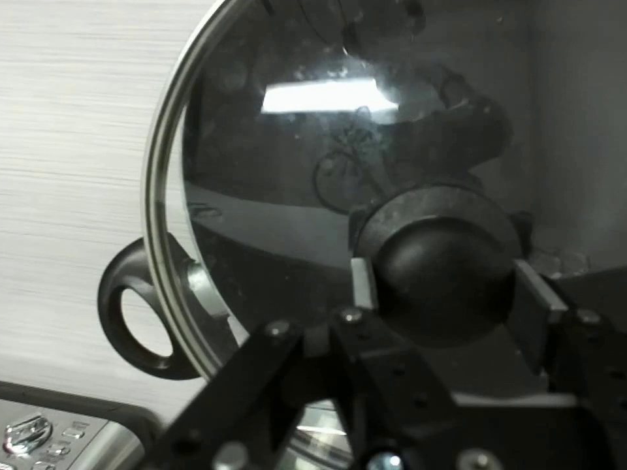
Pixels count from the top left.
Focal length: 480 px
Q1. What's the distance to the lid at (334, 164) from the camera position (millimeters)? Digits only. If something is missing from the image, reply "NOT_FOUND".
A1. 186

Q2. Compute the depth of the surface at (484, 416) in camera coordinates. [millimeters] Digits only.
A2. 89

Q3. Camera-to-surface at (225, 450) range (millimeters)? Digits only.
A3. 83

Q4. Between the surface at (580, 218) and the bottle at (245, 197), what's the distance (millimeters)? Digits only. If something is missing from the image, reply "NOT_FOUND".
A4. NOT_FOUND

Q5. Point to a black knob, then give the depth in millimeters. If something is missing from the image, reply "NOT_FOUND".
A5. (441, 261), 147mm

